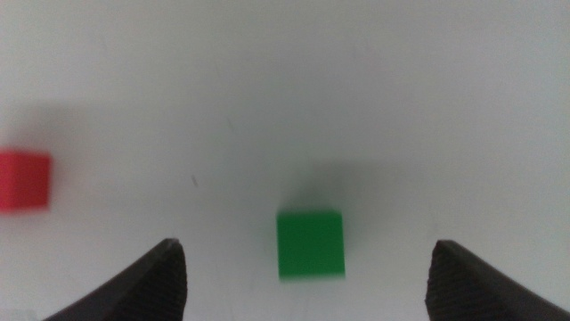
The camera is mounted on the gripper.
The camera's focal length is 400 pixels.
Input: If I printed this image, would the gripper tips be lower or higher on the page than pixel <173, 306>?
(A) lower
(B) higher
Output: B
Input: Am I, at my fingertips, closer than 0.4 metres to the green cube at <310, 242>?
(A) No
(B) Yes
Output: B
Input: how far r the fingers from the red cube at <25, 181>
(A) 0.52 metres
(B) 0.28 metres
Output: B
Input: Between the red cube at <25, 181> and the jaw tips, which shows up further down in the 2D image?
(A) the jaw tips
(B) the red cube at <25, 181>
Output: A
